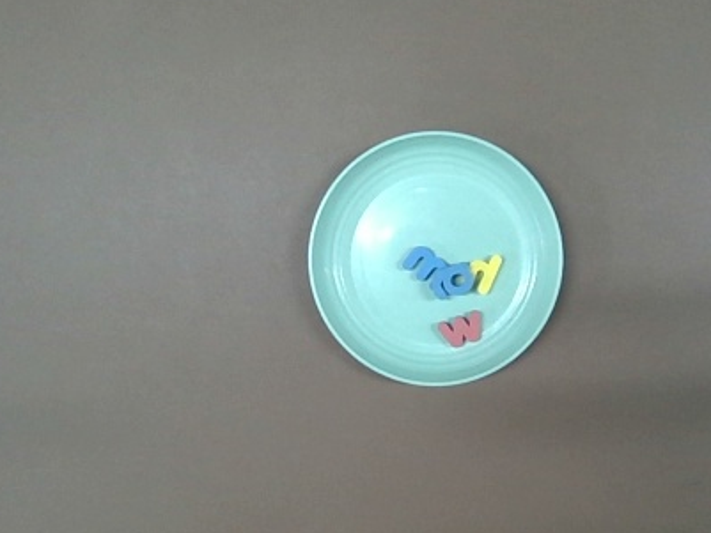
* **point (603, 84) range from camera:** 55 cm.
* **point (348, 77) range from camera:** 57 cm.
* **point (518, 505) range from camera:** 56 cm.
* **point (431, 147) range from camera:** 55 cm.
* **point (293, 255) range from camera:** 58 cm.
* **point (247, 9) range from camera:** 58 cm.
